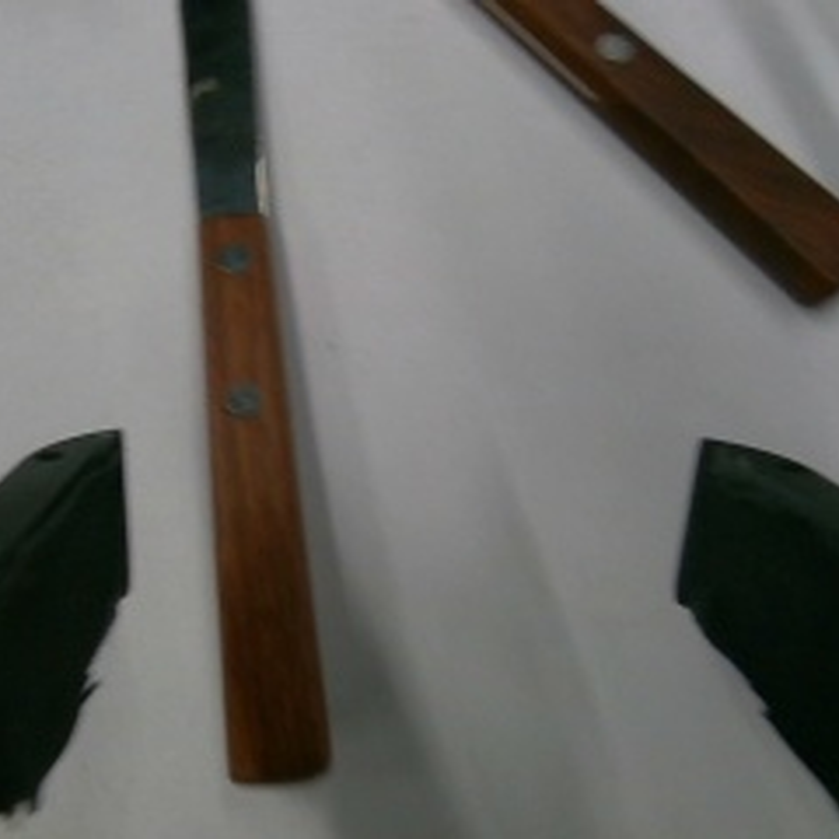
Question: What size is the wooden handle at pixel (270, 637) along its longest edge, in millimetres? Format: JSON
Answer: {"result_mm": 100}

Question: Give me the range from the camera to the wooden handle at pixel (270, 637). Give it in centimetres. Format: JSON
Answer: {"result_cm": 12.9}

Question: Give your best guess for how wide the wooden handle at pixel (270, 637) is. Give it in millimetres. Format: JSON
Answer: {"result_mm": 14}

